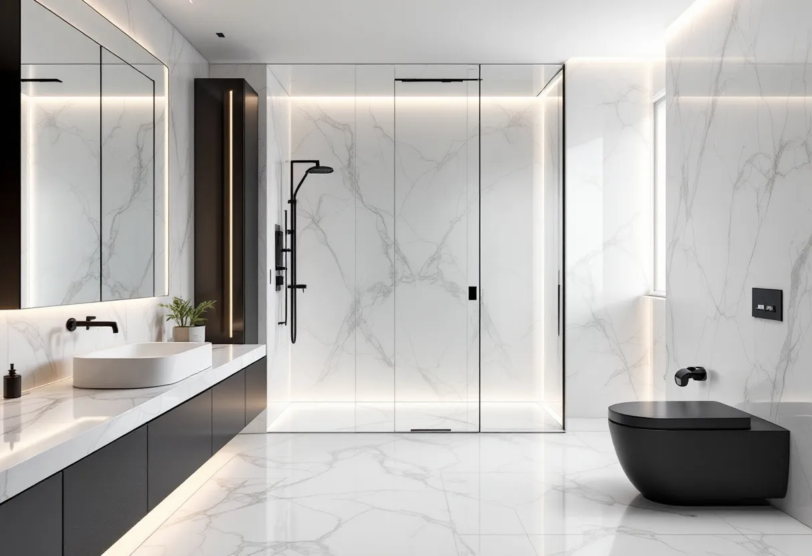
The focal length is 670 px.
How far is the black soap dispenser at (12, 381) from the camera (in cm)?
231.1
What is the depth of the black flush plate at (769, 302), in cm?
307.2
